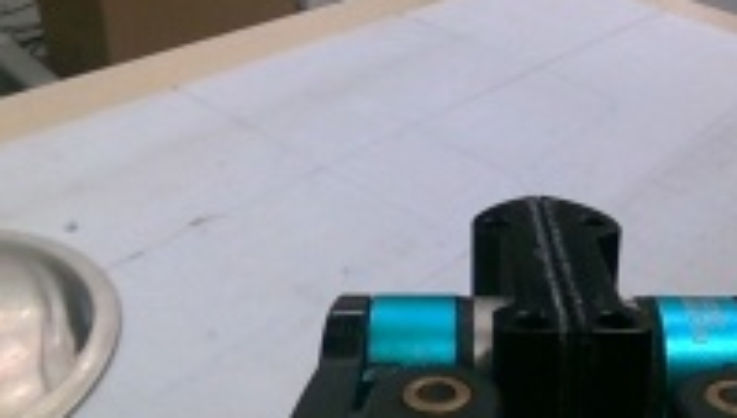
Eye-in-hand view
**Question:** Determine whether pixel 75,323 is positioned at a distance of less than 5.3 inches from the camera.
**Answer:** No.

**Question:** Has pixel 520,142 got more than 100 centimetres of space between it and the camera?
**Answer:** No.

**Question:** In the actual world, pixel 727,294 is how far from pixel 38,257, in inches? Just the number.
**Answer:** 11.9

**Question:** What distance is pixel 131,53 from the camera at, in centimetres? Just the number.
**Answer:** 179.8

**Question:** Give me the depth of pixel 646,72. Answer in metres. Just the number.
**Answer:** 0.565

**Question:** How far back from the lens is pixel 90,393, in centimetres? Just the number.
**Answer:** 29.6

